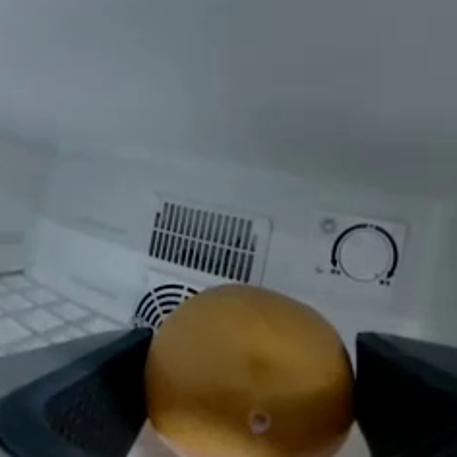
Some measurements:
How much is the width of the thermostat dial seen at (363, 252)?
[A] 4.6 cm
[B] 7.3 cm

A

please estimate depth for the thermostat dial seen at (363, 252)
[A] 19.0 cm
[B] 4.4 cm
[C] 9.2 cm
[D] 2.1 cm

A

